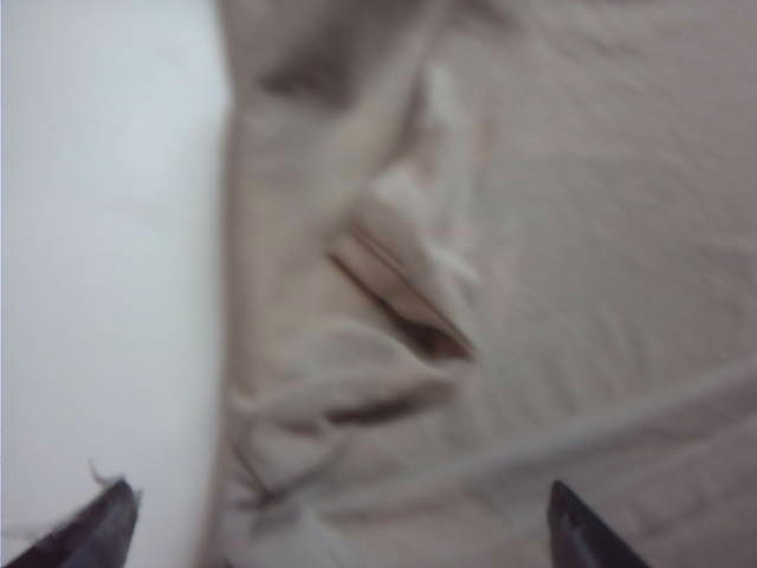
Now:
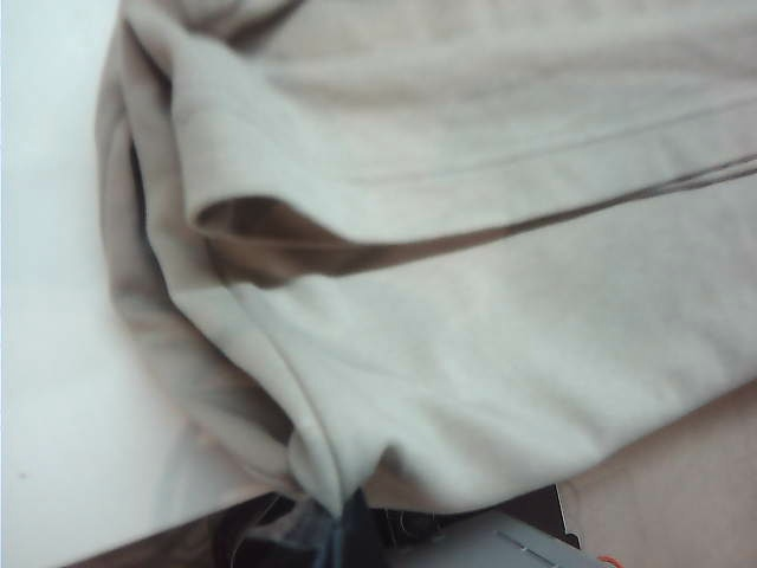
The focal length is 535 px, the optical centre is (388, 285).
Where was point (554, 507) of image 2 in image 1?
out of view
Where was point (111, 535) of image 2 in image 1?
out of view
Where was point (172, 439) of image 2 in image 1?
out of view
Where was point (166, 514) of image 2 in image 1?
out of view
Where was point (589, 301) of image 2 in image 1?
out of view
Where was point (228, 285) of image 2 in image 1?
out of view
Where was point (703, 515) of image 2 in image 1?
out of view
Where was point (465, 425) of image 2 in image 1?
out of view
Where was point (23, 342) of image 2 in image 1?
out of view
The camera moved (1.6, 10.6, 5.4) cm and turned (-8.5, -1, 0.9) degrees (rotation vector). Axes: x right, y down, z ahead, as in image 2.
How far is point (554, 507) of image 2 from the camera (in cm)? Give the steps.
Same point in image 1: out of view, so can't triangulate
Estimated depth ≈ 87.0 cm
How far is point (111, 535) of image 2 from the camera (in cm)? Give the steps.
Same point in image 1: out of view, so can't triangulate
Estimated depth ≈ 14.1 cm
